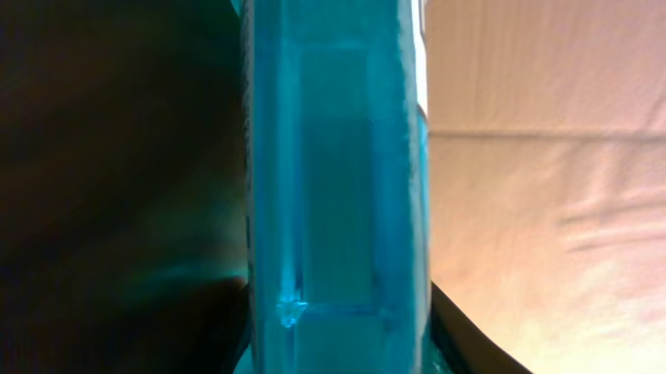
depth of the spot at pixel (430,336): 0.065 metres.
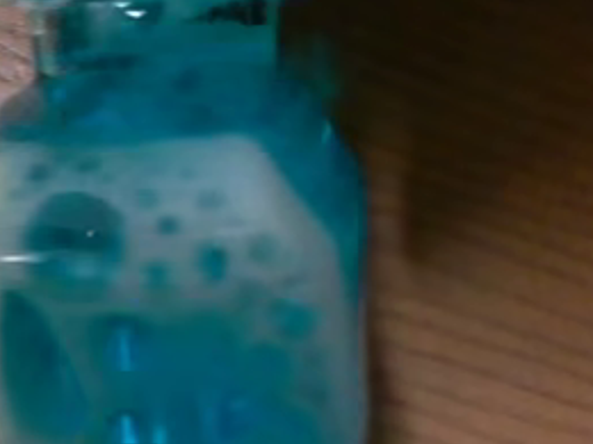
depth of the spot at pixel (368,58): 0.115 metres.
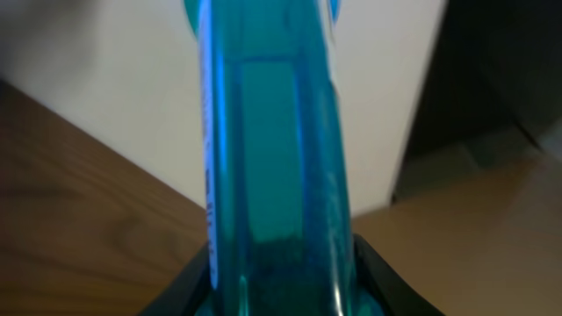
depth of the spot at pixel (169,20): 0.200 metres.
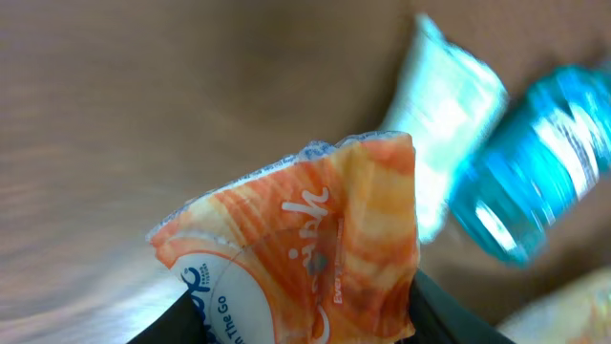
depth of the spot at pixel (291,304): 0.062 metres.
